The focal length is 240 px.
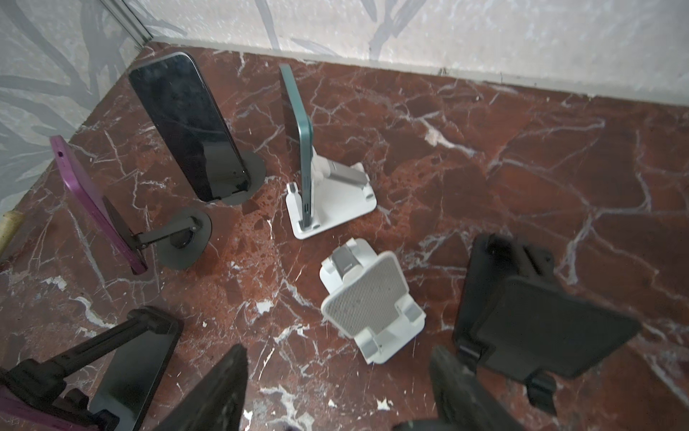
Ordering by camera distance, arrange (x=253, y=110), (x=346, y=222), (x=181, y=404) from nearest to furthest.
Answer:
(x=181, y=404)
(x=346, y=222)
(x=253, y=110)

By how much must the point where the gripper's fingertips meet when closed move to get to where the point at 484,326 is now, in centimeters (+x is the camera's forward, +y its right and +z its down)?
(8.5, 10.9, 2.5)

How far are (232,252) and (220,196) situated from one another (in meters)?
0.07

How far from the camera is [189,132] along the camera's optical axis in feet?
0.89

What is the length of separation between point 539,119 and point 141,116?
0.65 metres

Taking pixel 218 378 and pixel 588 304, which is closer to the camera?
pixel 218 378

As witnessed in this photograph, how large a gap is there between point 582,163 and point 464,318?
0.706 feet

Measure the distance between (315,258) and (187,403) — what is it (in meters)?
0.23

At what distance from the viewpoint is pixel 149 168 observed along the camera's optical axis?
41.0 centimetres

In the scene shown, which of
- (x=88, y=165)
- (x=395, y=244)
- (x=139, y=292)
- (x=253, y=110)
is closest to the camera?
(x=395, y=244)

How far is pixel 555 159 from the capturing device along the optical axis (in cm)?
27.9

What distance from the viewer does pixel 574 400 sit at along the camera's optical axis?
205mm

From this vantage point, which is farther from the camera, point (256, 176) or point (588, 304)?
point (256, 176)

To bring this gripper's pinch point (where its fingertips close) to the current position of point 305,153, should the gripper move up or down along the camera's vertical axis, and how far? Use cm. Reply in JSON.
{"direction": "up", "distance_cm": 9.3}

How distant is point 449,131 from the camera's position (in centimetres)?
31.9

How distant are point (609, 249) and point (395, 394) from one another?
248 millimetres

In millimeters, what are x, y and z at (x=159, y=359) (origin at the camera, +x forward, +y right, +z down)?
(283, -208, 155)

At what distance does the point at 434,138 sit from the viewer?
0.32 meters

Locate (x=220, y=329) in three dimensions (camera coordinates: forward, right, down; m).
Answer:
(0.289, -0.139, 0.125)

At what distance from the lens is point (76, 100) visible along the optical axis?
53.9 centimetres

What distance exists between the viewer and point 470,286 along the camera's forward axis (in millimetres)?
243

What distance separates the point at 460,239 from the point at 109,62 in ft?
2.69

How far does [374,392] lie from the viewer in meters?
0.23

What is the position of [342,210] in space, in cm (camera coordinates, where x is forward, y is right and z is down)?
(30.0, 0.7, -0.7)

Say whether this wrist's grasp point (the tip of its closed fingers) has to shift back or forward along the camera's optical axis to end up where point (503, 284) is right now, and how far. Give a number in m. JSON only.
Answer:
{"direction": "forward", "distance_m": 0.063}

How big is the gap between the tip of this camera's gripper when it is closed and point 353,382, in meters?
0.18

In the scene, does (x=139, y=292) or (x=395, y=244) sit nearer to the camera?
(x=395, y=244)
